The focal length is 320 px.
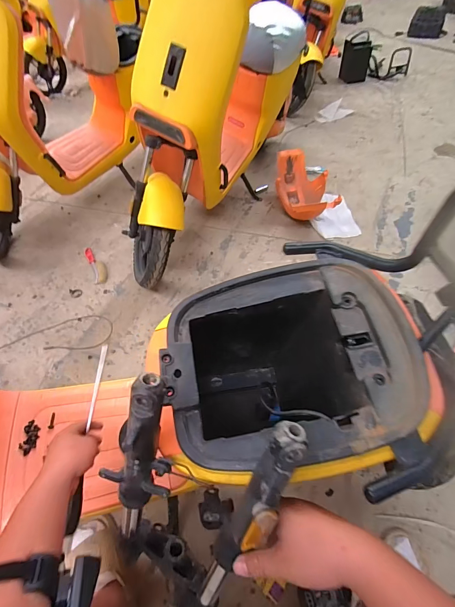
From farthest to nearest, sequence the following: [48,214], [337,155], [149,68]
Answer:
[337,155], [48,214], [149,68]

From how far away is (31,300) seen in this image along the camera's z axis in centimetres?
132.5

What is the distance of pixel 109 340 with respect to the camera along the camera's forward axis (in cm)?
117.8

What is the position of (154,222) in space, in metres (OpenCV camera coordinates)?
(-0.244, -0.274, 1.088)

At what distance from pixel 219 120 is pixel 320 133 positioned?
56.20 inches

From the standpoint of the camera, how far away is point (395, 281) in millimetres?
1317

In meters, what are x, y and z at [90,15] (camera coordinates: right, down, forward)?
(-0.539, -1.135, 1.274)

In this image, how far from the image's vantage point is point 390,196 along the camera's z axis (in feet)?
5.639

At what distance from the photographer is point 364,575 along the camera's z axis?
29.2cm

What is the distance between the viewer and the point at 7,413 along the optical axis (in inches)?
27.52

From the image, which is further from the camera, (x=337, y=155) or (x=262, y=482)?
(x=337, y=155)

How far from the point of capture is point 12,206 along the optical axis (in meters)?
1.378

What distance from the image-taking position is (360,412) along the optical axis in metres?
0.367

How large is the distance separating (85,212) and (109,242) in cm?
31.7

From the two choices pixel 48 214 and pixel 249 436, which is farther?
pixel 48 214

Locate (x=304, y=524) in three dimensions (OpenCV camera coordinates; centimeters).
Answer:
(7.9, 22.5, 33.0)

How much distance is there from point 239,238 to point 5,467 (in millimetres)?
1208

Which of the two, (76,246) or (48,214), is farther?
(48,214)

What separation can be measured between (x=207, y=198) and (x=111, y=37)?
0.802 meters

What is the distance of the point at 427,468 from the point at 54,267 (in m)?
1.518

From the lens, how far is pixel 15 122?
1.152 metres

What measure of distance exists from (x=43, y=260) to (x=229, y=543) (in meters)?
1.489

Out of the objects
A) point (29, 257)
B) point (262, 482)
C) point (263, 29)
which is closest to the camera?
point (262, 482)
